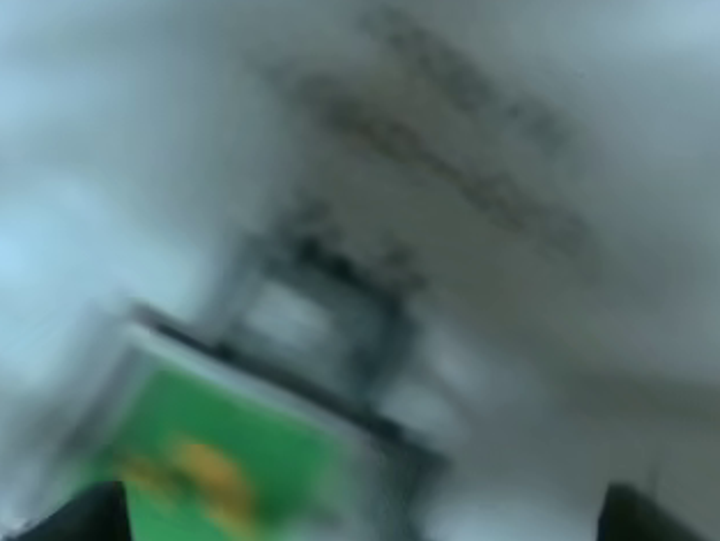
Query: How far is the spot at pixel 242,385 from me, looking through this camera? Round it.
Result: 9 inches
Query: Distance of the spot at pixel 242,37 from the lens? Round it.
Result: 9 inches
Query: distance from camera to the spot at pixel 228,233? Round it.
Result: 9 inches
Query: what is distance of the spot at pixel 571,189 to the camera
Round it.
Result: 9 inches
